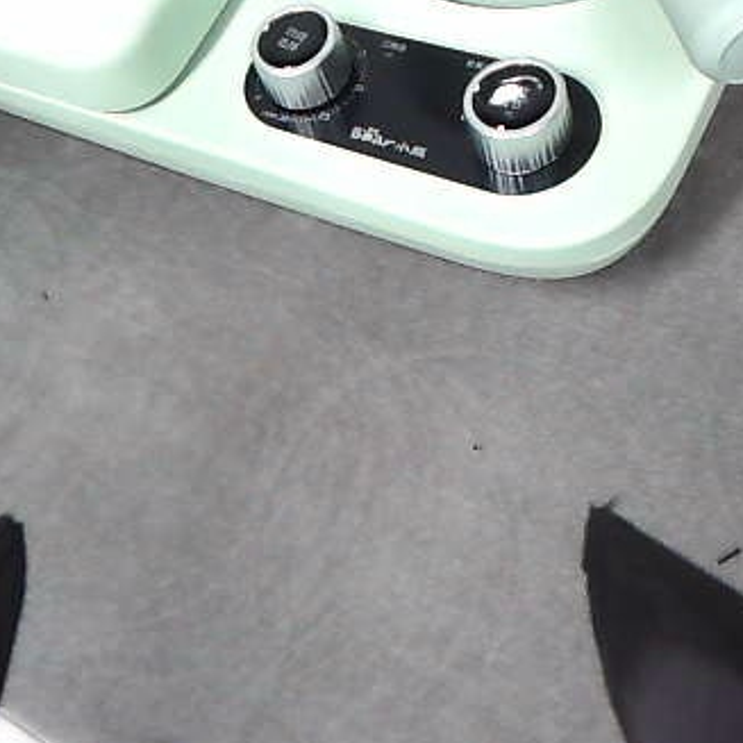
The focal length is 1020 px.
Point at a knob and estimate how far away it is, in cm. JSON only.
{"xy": [298, 53], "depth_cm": 35.9}
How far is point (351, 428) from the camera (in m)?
0.370
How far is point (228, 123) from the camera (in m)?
0.381
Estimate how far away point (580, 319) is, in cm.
36.4
